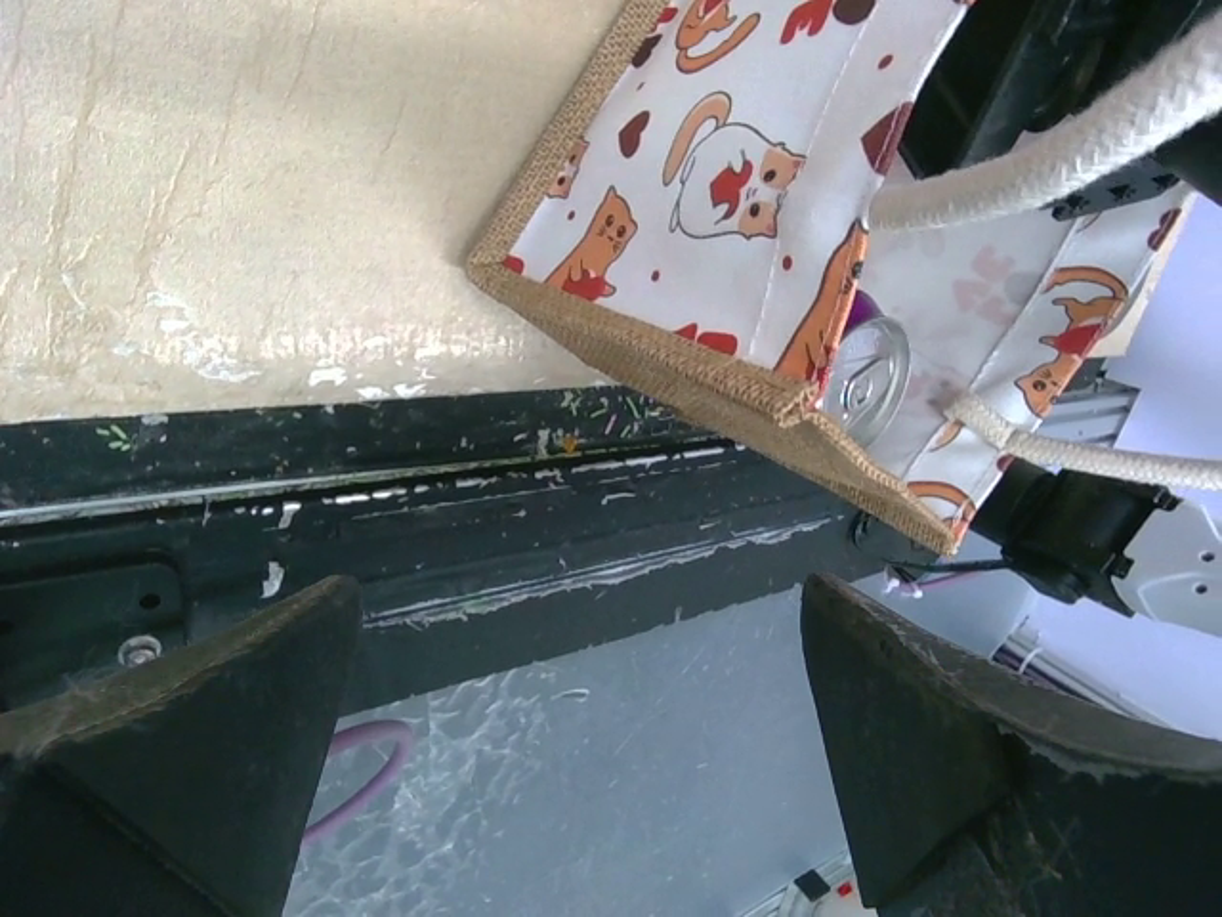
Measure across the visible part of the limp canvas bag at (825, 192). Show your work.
True size ≈ 21.0 cm
Opposite edges: (590, 61), (1093, 342)
Size in the image = √((1093 − 590)² + (342 − 61)²) = 576 px
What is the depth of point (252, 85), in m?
0.216
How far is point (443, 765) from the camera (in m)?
0.379
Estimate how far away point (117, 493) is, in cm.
25.8
